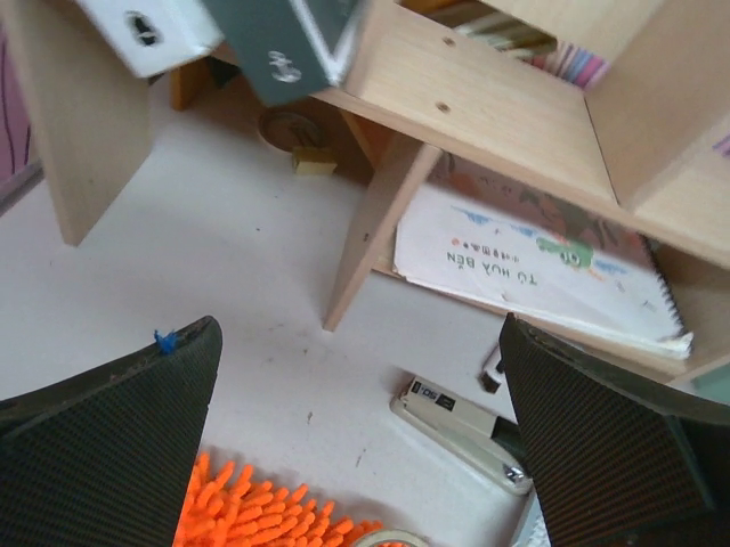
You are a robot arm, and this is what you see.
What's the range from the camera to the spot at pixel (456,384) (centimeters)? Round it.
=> The spot at pixel (456,384) appears at a camera distance of 46 centimeters.
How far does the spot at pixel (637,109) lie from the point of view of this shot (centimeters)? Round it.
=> The camera is separated from the spot at pixel (637,109) by 30 centimeters.
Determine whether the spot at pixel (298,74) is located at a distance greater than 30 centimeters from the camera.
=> no
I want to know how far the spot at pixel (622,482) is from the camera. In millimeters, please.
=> The camera sees the spot at pixel (622,482) at a depth of 80 millimeters.
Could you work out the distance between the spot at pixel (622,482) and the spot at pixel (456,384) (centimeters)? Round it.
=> The distance from the spot at pixel (622,482) to the spot at pixel (456,384) is 40 centimeters.
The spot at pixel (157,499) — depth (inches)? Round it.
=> The spot at pixel (157,499) has a depth from the camera of 4 inches.
